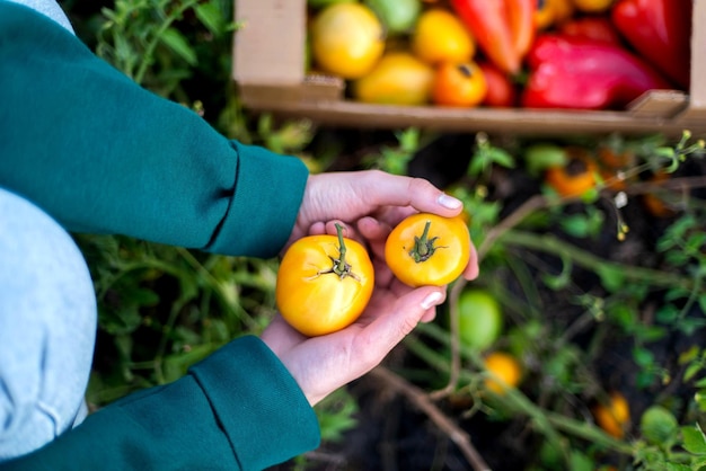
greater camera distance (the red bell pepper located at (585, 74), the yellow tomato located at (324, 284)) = red bell pepper
